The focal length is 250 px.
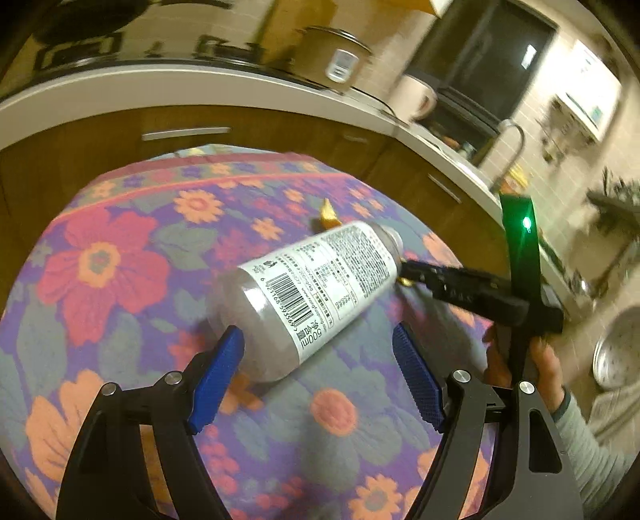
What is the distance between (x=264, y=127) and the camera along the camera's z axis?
1.299 ft

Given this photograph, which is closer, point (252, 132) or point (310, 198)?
point (310, 198)

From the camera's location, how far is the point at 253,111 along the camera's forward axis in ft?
1.139

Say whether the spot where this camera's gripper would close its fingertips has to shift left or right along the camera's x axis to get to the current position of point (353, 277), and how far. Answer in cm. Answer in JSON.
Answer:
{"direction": "right", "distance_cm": 2.1}

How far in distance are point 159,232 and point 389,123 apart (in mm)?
764

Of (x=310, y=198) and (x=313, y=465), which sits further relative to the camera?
(x=310, y=198)

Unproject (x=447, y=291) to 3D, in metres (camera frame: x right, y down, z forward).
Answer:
(0.106, 0.022, 0.186)

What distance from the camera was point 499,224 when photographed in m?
0.676

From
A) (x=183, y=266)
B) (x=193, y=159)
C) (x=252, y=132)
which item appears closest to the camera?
(x=183, y=266)

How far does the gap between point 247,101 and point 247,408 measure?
1.317 feet

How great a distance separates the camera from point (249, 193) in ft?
0.882

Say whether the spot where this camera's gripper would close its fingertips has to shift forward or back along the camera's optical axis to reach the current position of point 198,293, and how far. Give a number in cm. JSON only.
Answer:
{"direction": "forward", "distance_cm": 3.4}

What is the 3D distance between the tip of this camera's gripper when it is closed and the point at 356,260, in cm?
5.4

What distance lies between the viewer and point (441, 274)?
0.208 m

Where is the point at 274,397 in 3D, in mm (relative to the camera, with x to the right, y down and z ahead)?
(-29, 85, 139)

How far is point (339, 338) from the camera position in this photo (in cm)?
19.0

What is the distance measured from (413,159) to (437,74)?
87.7 cm

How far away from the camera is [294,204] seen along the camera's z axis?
288 millimetres

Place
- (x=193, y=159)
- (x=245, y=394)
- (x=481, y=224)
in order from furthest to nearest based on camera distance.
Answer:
(x=481, y=224), (x=193, y=159), (x=245, y=394)

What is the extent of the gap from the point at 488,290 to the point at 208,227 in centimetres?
24.4

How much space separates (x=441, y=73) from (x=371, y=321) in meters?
1.597

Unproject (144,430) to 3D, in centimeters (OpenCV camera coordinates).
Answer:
(-9.9, 9.3, 8.8)

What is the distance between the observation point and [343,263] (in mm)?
152

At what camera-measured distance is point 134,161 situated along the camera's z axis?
0.247 metres

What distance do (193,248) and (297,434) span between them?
0.163 metres

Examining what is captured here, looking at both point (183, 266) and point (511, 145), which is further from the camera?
point (511, 145)

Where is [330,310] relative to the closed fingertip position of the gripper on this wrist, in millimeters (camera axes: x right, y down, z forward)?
(6, -10, 4)
